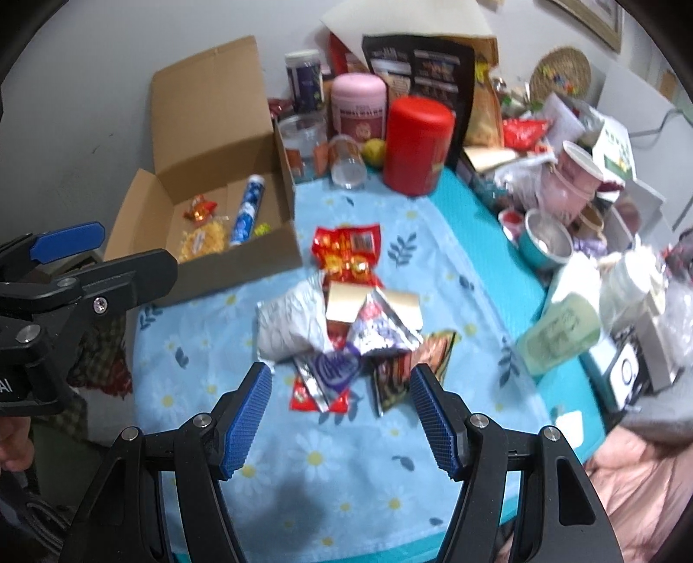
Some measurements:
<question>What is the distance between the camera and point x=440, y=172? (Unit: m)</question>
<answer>It's about 0.383m away.</answer>
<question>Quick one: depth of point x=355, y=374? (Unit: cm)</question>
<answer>Close to 24.3cm.</answer>
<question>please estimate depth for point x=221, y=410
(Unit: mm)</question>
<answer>Somewhere near 80mm.</answer>
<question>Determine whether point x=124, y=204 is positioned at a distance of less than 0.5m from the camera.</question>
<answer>Yes.</answer>
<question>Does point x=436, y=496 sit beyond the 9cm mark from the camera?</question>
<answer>Yes.</answer>
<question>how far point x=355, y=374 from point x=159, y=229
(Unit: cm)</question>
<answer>That's roughly 39.2cm.</answer>
